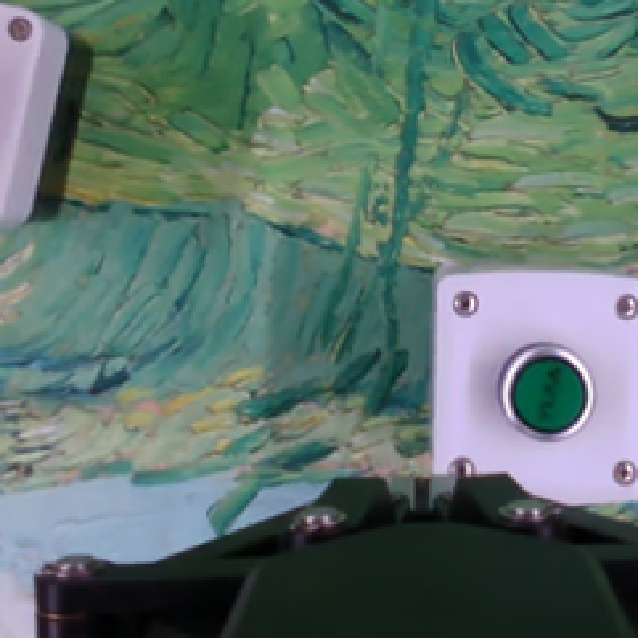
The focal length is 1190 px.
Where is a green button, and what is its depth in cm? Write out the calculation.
Position in the image: (546, 387)
Edges: (547, 356), (547, 432)
Size in the image = 432 - 356 = 76 px
Actual size ≈ 2.4 cm
Depth = focal length * actual size / size in the image = 1190 * 2.4 / 76 = 37.6 cm
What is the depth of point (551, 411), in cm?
37.0
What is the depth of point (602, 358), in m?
0.383
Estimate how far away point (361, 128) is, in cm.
45.5
